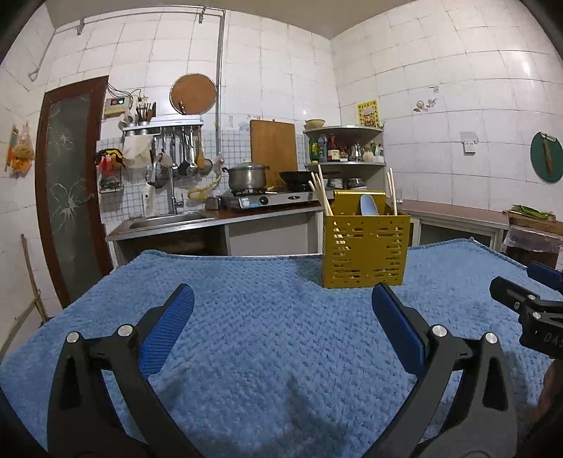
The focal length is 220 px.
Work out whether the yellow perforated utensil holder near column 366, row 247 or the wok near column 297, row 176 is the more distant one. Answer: The wok, by depth.
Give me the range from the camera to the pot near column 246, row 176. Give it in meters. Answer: The camera is 1.295 metres from the pot near column 246, row 176.
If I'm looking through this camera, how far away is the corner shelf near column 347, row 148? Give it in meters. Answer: 1.851 metres.
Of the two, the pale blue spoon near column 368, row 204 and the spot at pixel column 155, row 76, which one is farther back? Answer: The spot at pixel column 155, row 76 is deeper.
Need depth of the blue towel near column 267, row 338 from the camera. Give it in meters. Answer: The camera is 0.246 metres from the blue towel near column 267, row 338.
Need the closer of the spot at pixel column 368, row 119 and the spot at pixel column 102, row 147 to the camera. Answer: The spot at pixel column 102, row 147 is nearer.
